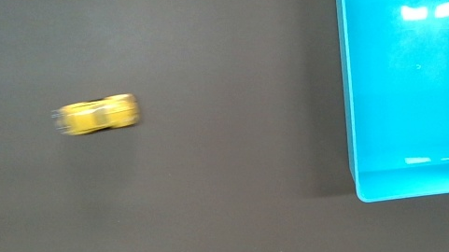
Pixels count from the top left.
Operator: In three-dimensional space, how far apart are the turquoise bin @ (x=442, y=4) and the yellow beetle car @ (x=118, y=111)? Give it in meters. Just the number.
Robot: 0.499
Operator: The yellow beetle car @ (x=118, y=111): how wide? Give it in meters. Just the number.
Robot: 0.043
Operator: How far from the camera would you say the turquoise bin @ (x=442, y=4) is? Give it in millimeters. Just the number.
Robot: 515
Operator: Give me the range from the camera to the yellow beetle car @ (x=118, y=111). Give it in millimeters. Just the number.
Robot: 534
